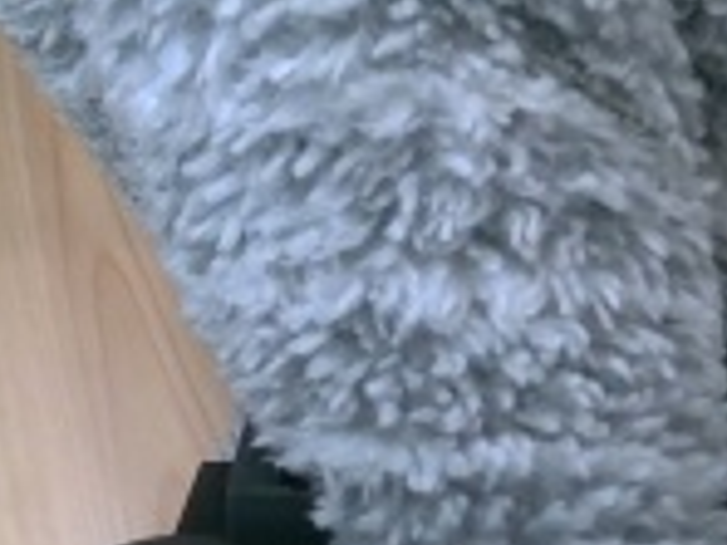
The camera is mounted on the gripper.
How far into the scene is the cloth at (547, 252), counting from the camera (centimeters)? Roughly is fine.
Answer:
It's roughly 7 centimeters from the lens.
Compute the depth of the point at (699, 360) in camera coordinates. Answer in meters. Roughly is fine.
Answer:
Roughly 0.08 meters from the viewpoint.
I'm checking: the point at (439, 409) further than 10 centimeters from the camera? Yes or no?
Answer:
no
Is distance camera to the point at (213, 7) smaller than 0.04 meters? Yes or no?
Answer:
no
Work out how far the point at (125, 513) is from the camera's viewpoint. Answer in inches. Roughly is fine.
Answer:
9 inches or so.
